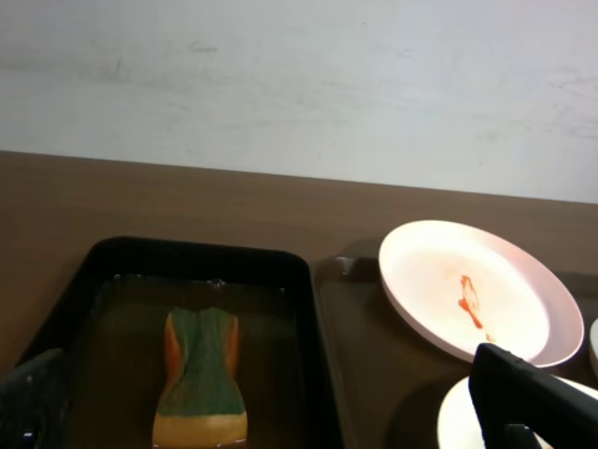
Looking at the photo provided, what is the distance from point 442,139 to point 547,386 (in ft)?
2.01

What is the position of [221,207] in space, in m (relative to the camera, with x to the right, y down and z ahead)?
(-0.101, -0.022, 0.516)

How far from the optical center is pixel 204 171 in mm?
607

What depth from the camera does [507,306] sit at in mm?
404

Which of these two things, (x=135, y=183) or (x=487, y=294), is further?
(x=135, y=183)

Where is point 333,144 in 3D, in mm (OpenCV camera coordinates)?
(51, -123, 623)

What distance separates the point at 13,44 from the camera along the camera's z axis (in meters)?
0.50

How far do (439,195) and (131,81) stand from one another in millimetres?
494

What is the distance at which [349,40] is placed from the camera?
1.807ft

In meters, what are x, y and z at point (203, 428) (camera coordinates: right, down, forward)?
(-0.056, 0.119, 0.232)

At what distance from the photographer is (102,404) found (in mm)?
255

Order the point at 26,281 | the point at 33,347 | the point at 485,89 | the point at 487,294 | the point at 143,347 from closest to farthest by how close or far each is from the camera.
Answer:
the point at 33,347, the point at 143,347, the point at 26,281, the point at 487,294, the point at 485,89

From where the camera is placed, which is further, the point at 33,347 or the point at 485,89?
the point at 485,89

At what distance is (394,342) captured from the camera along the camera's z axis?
1.160 feet

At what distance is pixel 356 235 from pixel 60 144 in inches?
17.57

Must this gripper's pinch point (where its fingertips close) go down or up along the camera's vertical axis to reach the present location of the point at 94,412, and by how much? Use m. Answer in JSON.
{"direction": "down", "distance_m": 0.086}

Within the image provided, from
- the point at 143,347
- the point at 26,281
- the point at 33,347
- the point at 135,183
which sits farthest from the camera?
the point at 135,183

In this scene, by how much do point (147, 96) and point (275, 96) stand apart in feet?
0.59

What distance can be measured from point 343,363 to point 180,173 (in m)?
0.39

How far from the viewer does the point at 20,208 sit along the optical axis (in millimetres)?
442

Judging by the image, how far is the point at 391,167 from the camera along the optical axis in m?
0.66

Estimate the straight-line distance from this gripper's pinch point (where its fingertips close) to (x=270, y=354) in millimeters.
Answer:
232

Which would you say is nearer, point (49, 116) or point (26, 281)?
point (26, 281)

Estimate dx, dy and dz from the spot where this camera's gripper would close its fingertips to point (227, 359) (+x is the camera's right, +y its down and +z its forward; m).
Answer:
(-0.042, 0.058, 0.178)

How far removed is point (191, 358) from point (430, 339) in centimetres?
19.8

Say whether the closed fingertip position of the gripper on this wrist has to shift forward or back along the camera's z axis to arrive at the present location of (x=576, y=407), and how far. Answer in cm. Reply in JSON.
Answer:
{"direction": "back", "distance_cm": 2.6}

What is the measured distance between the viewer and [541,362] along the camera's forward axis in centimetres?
34.1
